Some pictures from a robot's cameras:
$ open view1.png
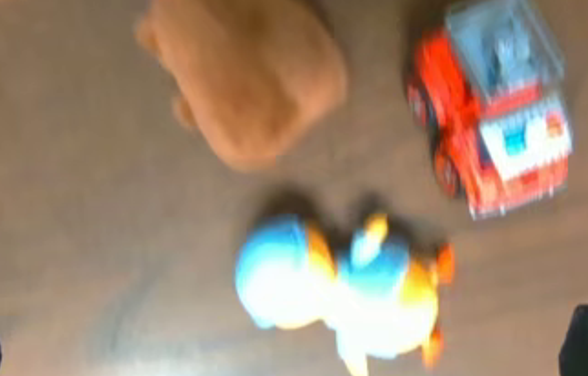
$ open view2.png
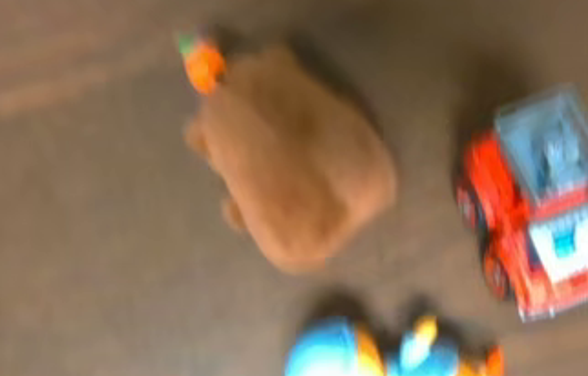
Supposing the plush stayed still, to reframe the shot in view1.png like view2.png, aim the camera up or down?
Up.
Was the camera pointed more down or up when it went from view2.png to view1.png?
Down.
